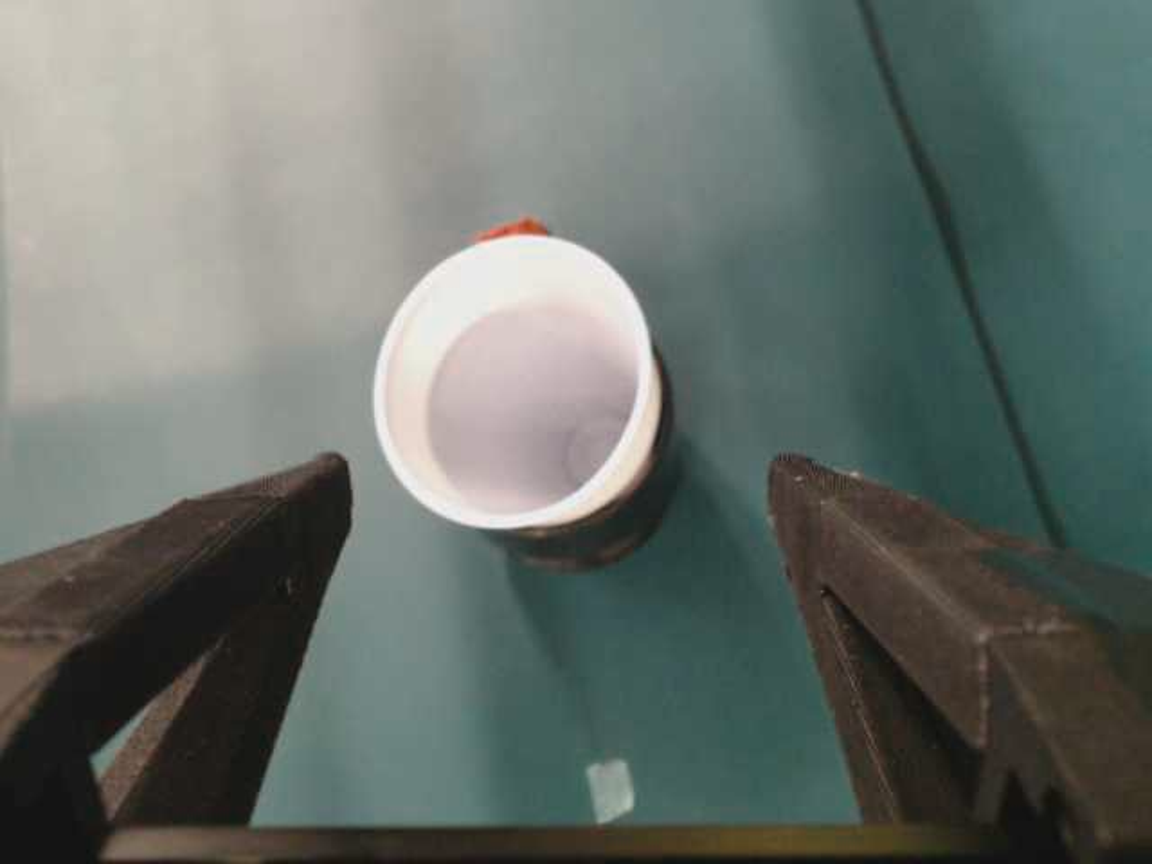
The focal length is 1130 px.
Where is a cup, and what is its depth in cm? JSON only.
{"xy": [522, 396], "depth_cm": 34.8}
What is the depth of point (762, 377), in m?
0.376
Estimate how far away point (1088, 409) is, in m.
0.361
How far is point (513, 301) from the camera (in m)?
0.323
